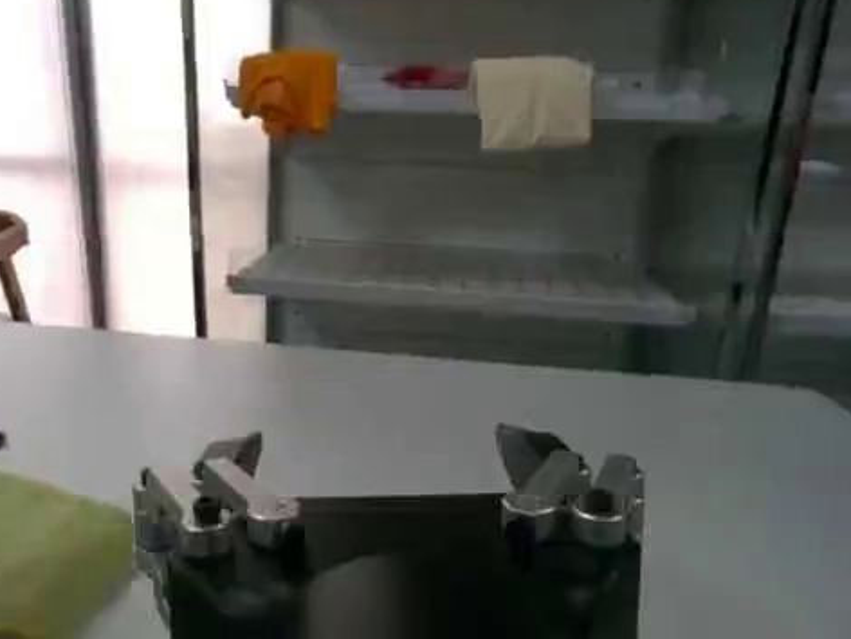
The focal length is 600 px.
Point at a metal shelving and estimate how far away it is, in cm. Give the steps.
Location: (365, 273)
Opposite edges: (250, 263), (669, 294)
Apparent size = √((669 − 250)² + (294 − 263)²) = 420 px
Real size ≈ 86.7 cm
Depth = focal length × real size / apparent size = 600 × 86.7 / 420 = 123.9 cm
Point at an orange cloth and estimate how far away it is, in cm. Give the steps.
Location: (287, 80)
Opposite edges: (240, 93), (336, 93)
Apparent size = 336 − 240 = 96 px
Real size ≈ 18.2 cm
Depth = focal length × real size / apparent size = 600 × 18.2 / 96 = 113.8 cm
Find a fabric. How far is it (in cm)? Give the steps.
Location: (532, 91)
Opposite edges: (479, 105), (592, 100)
Apparent size = √((592 − 479)² + (105 − 100)²) = 113 px
Real size ≈ 19.3 cm
Depth = focal length × real size / apparent size = 600 × 19.3 / 113 = 102.5 cm
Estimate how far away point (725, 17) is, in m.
1.07
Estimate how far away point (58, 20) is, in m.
1.75
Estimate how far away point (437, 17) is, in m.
1.39
